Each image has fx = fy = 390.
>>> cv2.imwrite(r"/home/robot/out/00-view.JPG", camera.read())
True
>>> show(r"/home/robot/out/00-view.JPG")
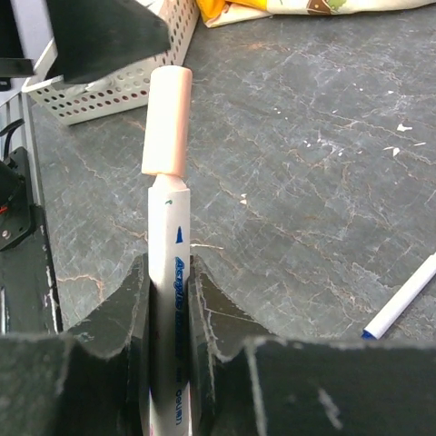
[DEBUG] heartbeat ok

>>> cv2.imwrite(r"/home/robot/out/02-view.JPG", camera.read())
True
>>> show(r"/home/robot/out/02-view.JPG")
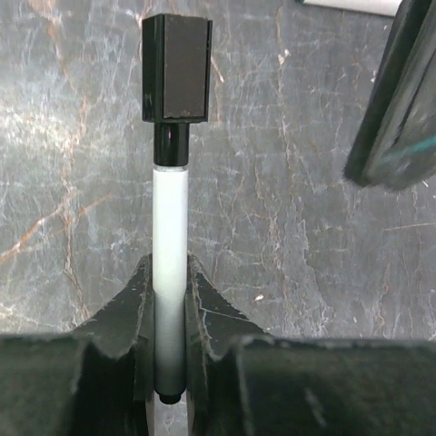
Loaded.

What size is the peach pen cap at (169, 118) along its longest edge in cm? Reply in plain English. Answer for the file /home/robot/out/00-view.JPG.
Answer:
I'd put the peach pen cap at (169, 118) at 3.1 centimeters.
